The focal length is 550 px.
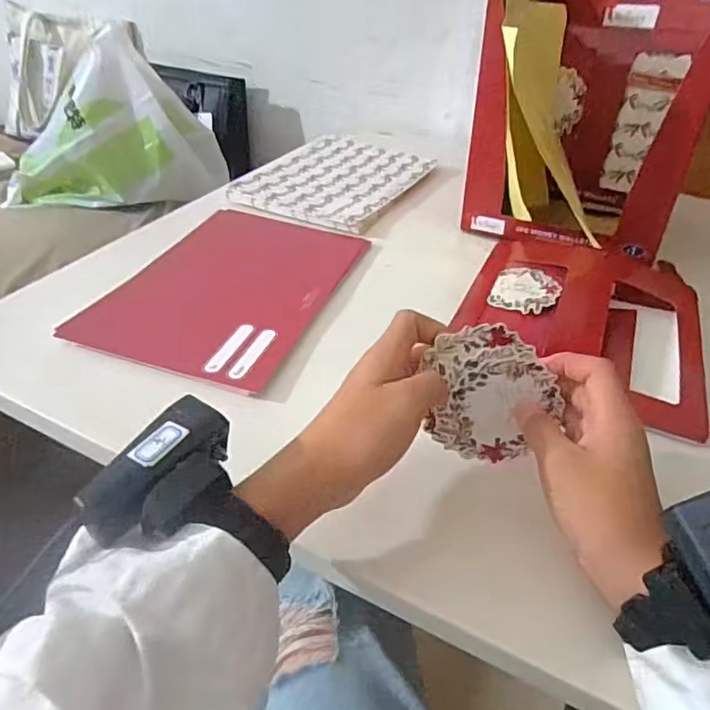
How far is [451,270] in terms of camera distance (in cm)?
53.5

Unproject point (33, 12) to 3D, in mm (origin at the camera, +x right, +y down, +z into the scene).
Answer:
(-641, -682, 1094)

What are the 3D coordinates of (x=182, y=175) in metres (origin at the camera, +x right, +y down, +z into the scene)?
(-0.264, -0.276, 0.842)

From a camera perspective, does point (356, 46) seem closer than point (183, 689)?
No

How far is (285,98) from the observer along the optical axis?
993 millimetres

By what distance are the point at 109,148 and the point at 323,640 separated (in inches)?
29.46

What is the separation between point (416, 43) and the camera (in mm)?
839

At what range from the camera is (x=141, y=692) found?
0.617 feet

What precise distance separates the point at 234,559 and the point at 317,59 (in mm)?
921

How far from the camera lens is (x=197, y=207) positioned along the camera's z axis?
61.8 cm

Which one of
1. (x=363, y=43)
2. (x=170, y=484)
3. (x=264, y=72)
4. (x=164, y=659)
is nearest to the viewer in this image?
(x=164, y=659)

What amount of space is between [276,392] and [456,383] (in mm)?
143

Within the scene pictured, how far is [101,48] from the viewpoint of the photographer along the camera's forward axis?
0.750 meters

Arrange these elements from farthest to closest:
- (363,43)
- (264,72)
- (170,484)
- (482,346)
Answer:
(264,72) > (363,43) > (482,346) > (170,484)

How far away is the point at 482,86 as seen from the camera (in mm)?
533

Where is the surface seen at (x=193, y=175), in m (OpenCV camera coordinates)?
(-0.252, -0.281, 0.857)

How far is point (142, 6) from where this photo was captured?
1047 millimetres

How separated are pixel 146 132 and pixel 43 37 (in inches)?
20.97

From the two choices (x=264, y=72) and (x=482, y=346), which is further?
(x=264, y=72)

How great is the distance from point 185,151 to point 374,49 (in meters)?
0.343

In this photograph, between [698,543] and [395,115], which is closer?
[698,543]

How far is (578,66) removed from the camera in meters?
0.645

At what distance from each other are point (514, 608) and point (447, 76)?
30.75 inches
